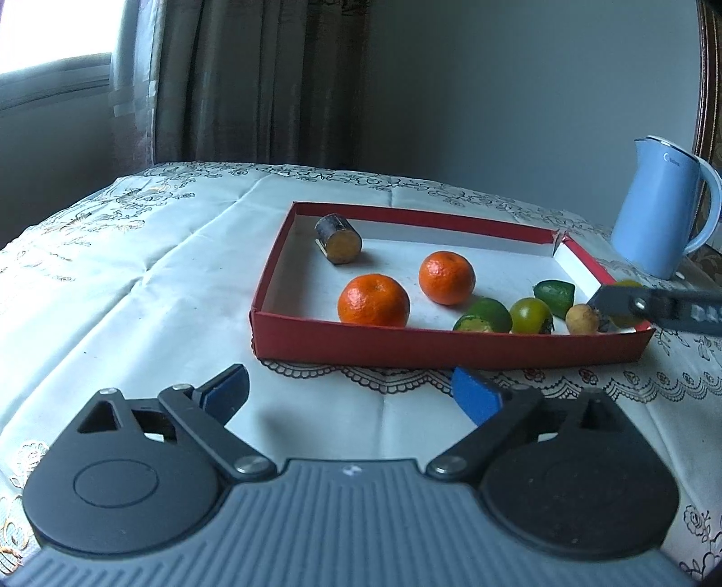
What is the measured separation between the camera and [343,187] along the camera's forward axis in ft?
1.614

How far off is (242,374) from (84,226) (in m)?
0.355

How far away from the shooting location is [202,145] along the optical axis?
662 mm

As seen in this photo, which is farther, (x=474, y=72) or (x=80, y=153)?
(x=474, y=72)

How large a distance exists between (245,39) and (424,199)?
2.054ft

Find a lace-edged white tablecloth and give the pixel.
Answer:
[135, 279]

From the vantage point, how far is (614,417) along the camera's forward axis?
67mm

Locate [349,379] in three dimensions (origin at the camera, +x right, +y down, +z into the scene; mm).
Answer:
(-1, 51, 184)

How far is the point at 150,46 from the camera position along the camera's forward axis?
0.471 m

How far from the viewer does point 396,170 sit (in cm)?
122.5

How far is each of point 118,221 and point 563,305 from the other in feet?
1.590

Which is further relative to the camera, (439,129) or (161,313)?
(439,129)

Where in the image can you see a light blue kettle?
(664,211)

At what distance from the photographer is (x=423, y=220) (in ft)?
1.114

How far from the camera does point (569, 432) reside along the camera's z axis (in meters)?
0.063

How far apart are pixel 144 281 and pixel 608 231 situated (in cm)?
77.5

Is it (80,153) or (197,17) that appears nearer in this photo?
(197,17)

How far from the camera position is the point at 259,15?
2.069 ft

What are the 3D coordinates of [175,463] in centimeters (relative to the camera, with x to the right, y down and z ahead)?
(-3.7, 3.7, 5.6)
